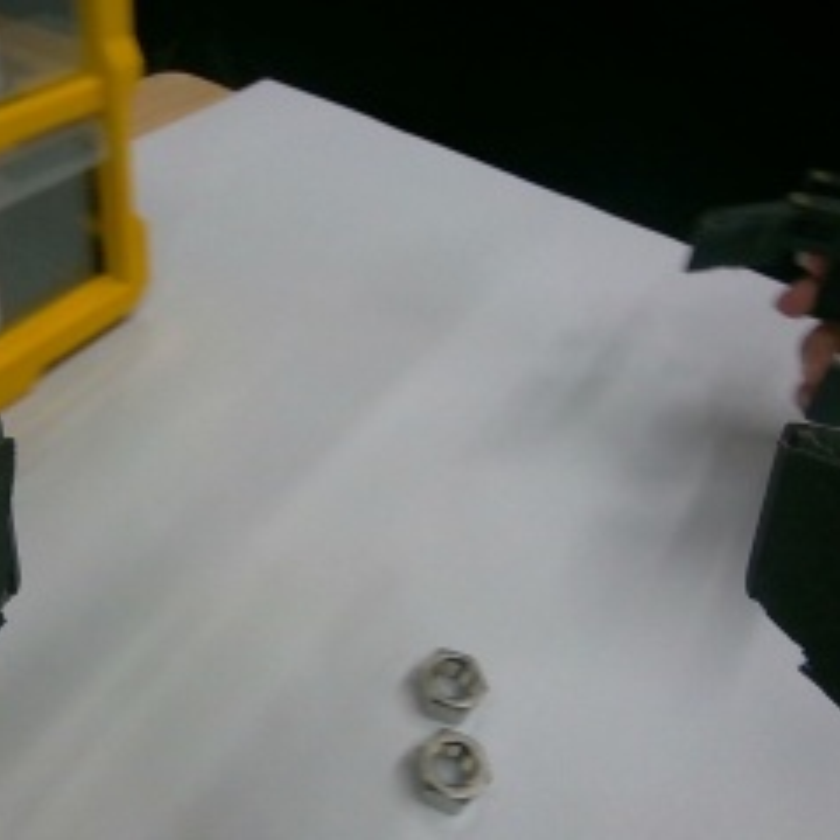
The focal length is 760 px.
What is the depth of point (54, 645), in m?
0.258
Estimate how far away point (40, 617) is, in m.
0.264
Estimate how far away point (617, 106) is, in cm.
58.0
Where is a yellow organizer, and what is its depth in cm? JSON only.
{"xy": [61, 113], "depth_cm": 28.6}
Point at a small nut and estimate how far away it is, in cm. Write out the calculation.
Location: (453, 771)
Opposite edges: (423, 798), (477, 743)
Span in pixels = sqrt((477 - 423)^2 + (798 - 743)^2) = 77 px
Physical span ≈ 2.4 cm
Distance from the camera = focal length * physical span / span in pixels = 760 * 2.4 / 77 = 23.7 cm
